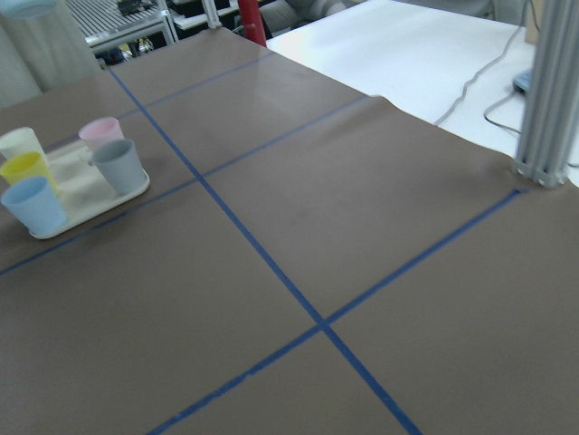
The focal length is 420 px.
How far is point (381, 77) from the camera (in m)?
1.167
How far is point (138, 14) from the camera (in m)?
1.971
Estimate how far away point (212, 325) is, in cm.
51.9
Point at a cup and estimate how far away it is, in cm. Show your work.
Pixel: (31, 199)
Edge pixels: (19, 181), (46, 233)
Apparent size = √((46 - 19)² + (233 - 181)²) = 59 px
Physical size ≈ 10.0 cm
Distance from the camera = focal length · physical size / apparent size = 420 · 10.0 / 59 = 71.2 cm
